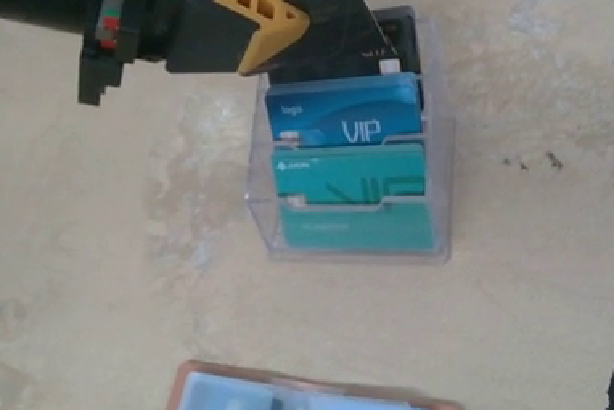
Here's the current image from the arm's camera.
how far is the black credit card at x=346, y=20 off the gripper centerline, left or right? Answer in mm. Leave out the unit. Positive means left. -23
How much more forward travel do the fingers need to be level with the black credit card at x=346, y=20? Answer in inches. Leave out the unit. 9.5
